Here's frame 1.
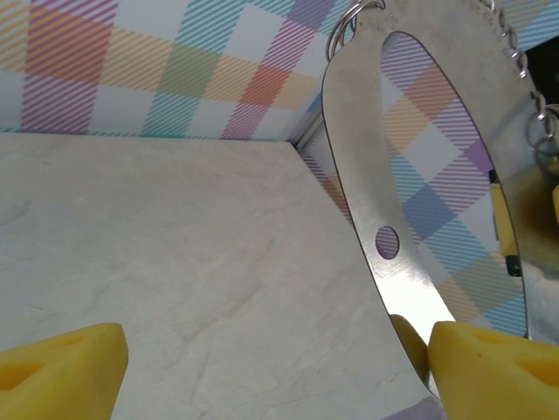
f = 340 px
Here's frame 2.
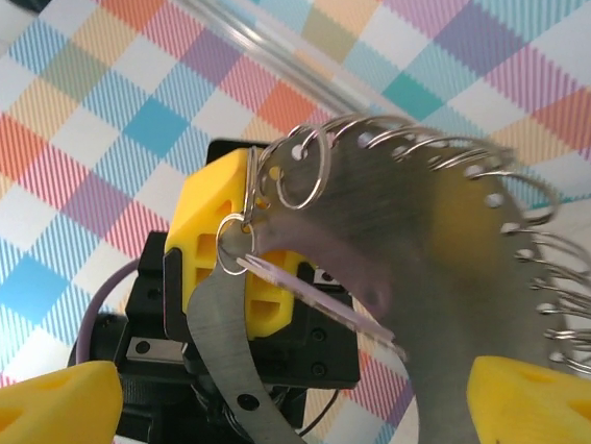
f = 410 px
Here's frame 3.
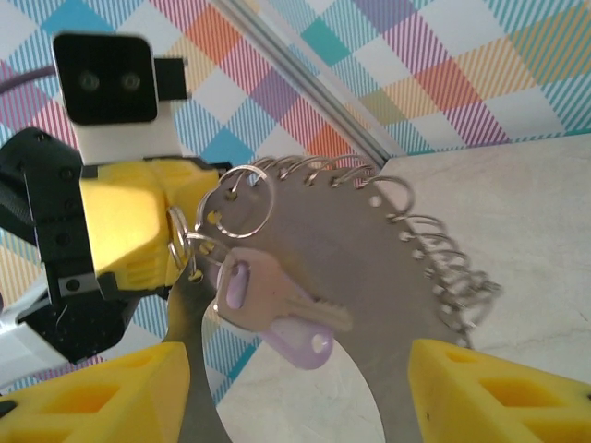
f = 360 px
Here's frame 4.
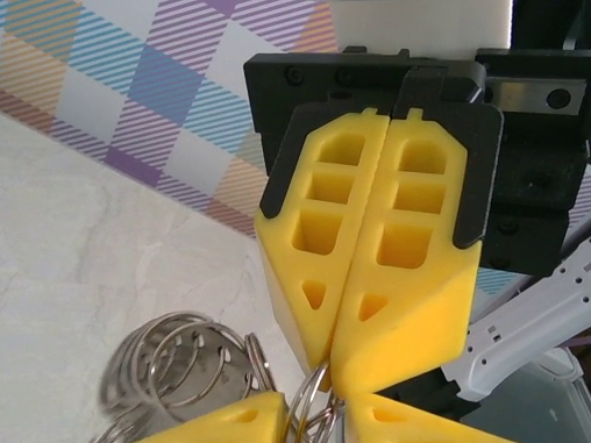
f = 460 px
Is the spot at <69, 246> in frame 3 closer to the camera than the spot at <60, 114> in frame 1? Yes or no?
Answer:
Yes
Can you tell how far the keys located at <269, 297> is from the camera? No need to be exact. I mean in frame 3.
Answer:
Roughly 5 inches
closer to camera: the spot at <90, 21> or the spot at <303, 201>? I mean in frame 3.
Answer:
The spot at <303, 201>
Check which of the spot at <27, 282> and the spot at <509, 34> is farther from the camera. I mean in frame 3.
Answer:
The spot at <27, 282>
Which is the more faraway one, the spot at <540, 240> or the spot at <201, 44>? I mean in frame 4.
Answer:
The spot at <201, 44>
